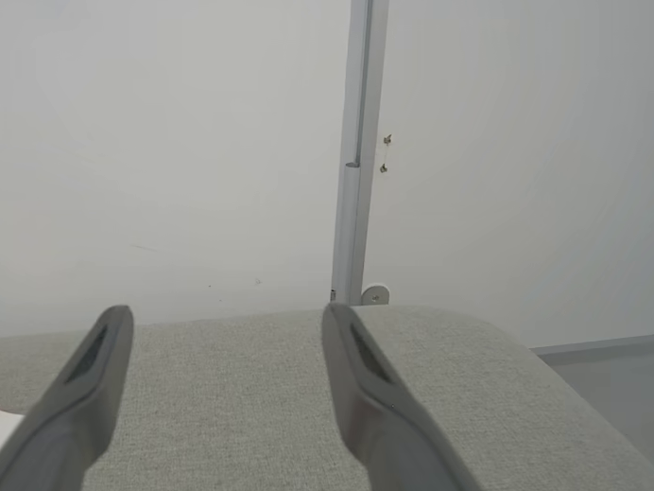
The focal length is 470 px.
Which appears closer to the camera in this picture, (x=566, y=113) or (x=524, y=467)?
(x=524, y=467)

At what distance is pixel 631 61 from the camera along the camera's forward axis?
0.76 m

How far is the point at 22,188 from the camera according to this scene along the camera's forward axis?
0.48 m

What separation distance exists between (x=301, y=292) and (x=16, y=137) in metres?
0.41

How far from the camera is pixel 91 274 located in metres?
0.55

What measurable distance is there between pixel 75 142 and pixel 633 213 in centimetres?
86.1

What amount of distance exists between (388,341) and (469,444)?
12.4cm

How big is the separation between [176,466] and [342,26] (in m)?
0.47

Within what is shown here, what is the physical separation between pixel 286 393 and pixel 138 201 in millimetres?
305

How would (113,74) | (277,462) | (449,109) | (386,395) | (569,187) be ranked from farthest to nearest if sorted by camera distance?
(569,187) → (449,109) → (113,74) → (277,462) → (386,395)

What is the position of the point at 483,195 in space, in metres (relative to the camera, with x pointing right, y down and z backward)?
(0.223, -0.074, -0.763)

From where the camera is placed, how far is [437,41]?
640 millimetres

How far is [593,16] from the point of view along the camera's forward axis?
705mm

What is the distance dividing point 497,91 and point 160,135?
461mm

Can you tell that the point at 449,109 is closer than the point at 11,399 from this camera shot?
No

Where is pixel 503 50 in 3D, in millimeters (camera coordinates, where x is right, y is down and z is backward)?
(226, -256, -679)

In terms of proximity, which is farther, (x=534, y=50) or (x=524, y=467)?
(x=534, y=50)

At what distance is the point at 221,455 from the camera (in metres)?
0.30

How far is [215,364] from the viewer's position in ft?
1.27

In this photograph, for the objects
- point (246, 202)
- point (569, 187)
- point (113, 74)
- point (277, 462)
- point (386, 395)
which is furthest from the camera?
point (569, 187)

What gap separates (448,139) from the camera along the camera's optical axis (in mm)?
705

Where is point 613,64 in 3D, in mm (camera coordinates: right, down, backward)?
(392, -253, -748)

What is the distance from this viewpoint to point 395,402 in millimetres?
84
